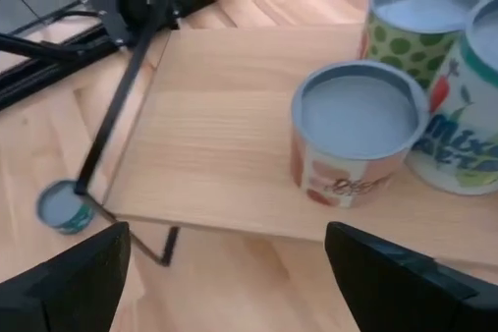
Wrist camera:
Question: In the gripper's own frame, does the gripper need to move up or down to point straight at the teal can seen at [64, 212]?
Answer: Down

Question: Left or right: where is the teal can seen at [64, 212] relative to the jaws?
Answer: Left

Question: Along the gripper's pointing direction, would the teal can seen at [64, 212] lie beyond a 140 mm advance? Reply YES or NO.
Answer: YES

